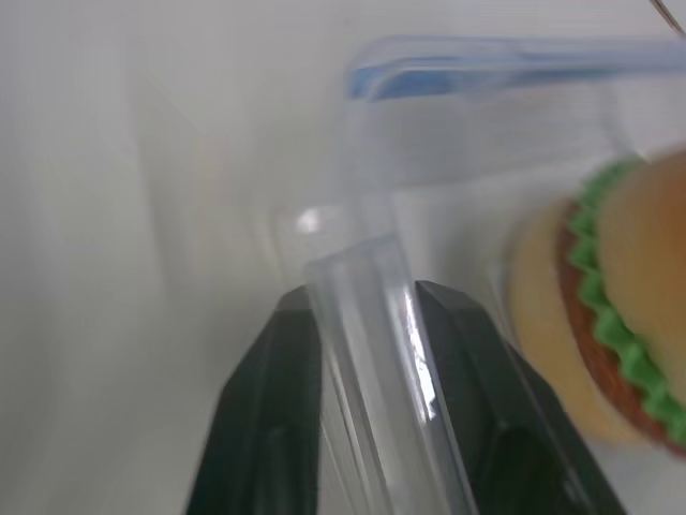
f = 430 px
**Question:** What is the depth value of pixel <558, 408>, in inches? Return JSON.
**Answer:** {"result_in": 2.5}

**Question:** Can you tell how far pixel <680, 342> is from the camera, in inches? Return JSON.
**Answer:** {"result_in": 3.8}

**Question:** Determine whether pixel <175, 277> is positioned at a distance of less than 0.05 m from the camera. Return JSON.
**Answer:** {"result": false}

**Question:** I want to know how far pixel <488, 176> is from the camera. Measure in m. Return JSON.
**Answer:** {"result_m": 0.151}

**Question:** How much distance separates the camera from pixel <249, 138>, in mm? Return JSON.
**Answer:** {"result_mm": 120}

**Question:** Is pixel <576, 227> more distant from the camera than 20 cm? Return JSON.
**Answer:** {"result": false}

